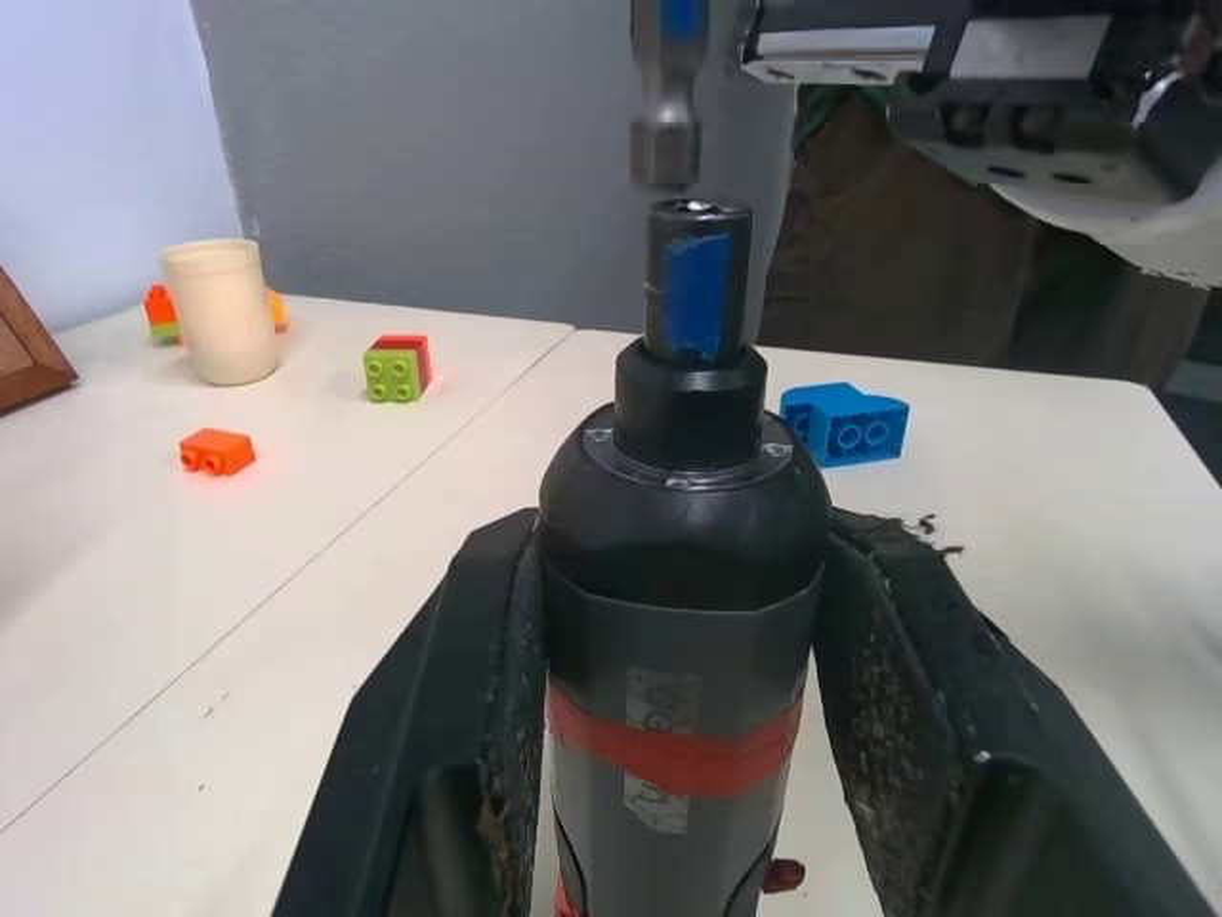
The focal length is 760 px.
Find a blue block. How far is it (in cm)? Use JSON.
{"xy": [850, 428], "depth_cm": 39.1}
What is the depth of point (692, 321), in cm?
7.6
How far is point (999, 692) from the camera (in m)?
0.063
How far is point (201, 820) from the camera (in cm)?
21.7
